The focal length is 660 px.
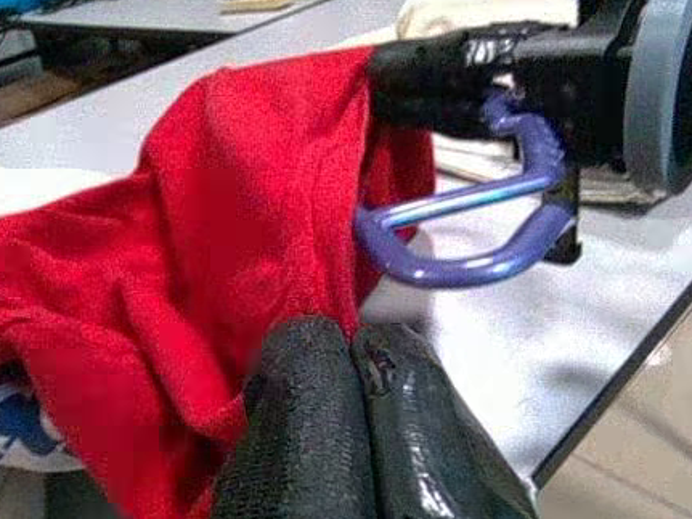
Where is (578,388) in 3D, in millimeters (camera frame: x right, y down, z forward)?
(103, 57, 294)

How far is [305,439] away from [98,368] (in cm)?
12.4

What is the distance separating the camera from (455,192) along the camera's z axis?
18.5 centimetres

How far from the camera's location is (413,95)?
0.834 feet

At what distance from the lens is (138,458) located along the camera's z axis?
0.17 metres

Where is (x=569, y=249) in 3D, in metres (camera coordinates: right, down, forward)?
(0.078, -0.003, 0.236)

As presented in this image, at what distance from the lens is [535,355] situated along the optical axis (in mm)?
314

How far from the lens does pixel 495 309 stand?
13.60 inches

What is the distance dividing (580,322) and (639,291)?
0.04 meters

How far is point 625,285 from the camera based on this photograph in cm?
35.2

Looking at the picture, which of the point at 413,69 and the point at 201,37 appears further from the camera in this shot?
the point at 201,37

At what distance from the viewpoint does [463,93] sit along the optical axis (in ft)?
0.78

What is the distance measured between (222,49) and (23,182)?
43.6 cm

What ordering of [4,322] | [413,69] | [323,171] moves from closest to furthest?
[4,322] < [323,171] < [413,69]

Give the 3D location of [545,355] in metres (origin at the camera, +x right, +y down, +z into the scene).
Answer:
(0.093, 0.046, 0.313)

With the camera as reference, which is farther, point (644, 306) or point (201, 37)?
point (201, 37)

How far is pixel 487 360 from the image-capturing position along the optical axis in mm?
313

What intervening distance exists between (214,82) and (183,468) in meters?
0.18

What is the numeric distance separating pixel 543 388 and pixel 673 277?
11.2 centimetres

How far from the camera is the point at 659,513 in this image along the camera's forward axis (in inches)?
38.17

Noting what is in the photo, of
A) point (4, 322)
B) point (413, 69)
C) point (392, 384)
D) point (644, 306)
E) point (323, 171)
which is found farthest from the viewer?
point (644, 306)

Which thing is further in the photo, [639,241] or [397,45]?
[639,241]

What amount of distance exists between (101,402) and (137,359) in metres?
0.02
